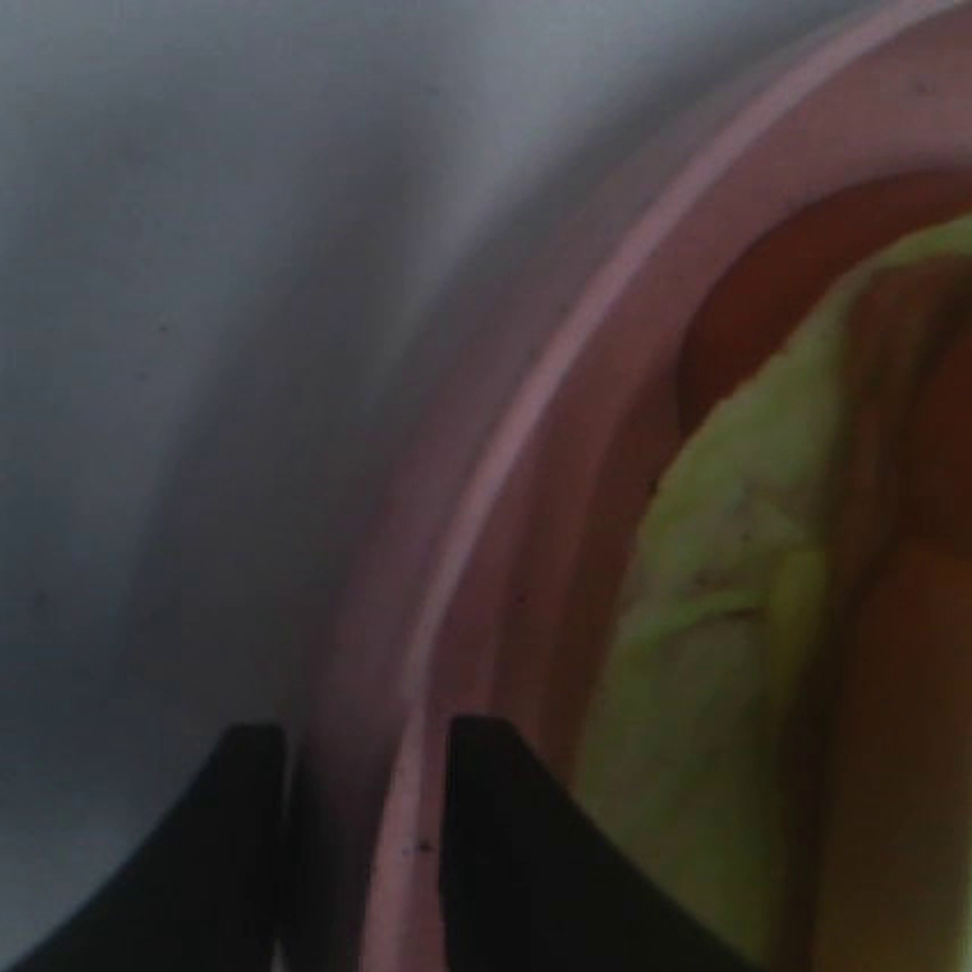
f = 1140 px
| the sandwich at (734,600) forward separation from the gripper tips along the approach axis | 0.8 inches. |
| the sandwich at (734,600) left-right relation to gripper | Right. |
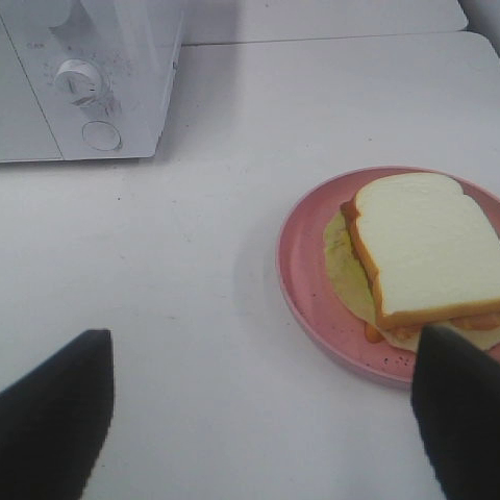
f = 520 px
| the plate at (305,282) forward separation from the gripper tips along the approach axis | 11.2 inches. |
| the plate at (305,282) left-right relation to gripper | Right. |
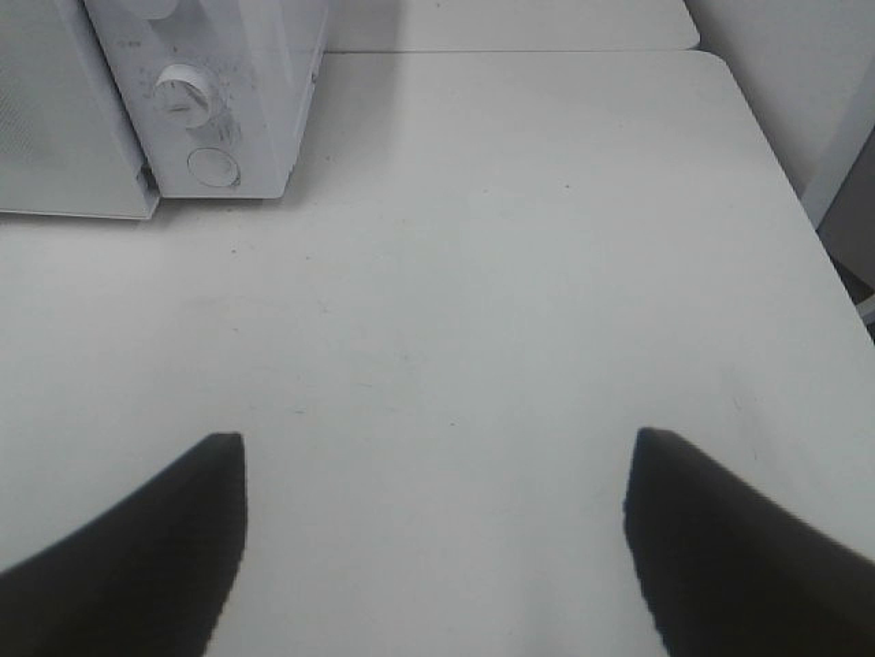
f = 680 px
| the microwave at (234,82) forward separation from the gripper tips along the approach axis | 14.6 inches. |
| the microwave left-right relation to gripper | Left. |
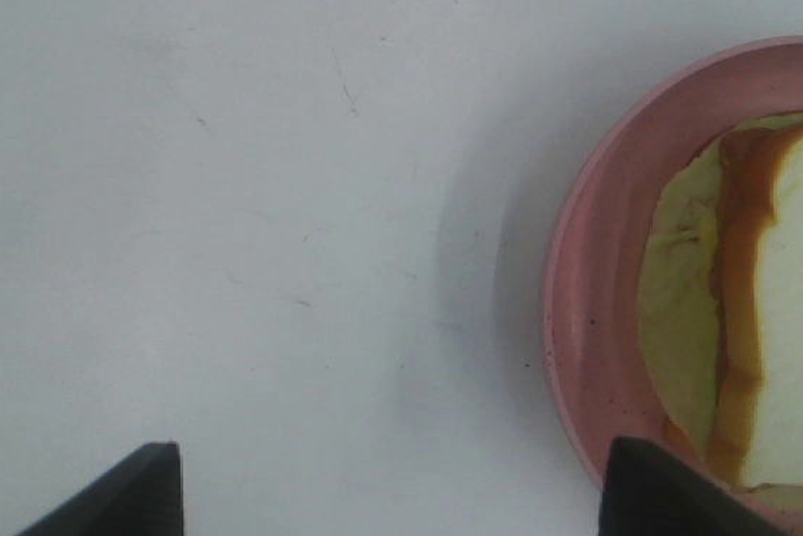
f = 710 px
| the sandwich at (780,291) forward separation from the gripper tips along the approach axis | 5.0 inches. |
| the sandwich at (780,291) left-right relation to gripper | Right. |
